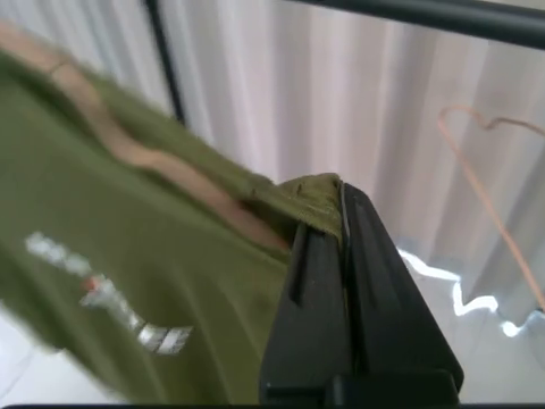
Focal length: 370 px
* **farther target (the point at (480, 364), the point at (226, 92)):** point at (226, 92)
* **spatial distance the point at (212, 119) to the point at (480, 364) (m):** 1.34
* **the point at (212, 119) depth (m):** 1.59
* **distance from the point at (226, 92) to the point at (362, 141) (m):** 0.59
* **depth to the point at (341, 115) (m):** 1.21
